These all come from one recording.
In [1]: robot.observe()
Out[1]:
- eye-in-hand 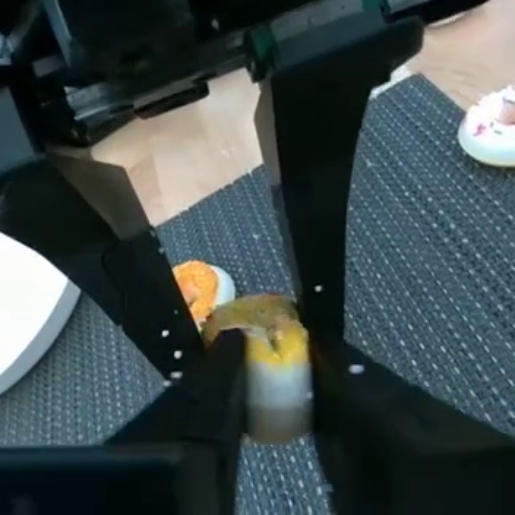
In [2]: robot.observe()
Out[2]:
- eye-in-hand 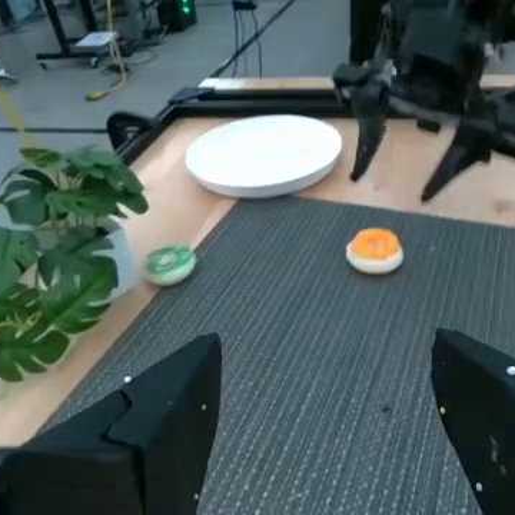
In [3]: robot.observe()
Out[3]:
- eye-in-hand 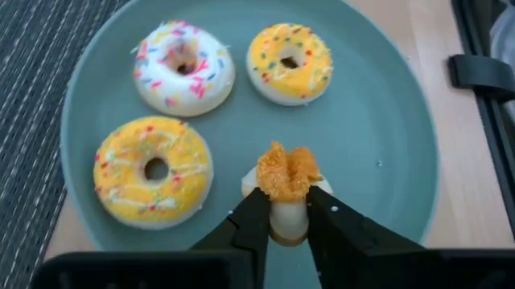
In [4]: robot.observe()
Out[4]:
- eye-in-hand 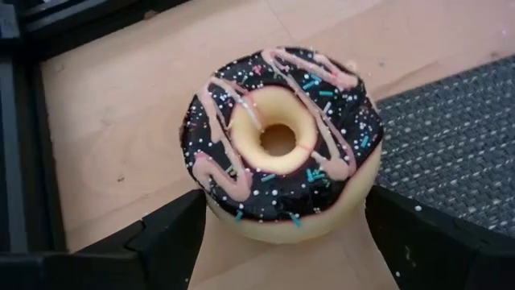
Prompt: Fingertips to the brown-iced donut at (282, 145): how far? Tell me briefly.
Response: About 2.1 cm.

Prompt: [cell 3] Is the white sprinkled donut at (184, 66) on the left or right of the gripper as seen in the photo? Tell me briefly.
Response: Left!

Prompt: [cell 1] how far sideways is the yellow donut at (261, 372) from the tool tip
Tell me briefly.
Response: Maybe 0.3 cm left.

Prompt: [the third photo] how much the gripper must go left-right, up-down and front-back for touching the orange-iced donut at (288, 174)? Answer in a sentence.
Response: The move is 0.1 cm right, 1.0 cm up and 0.2 cm back.

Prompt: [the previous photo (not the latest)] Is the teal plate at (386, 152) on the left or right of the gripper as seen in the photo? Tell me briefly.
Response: My answer: right.

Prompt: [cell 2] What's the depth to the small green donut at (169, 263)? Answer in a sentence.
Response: I'd estimate 42.8 cm.

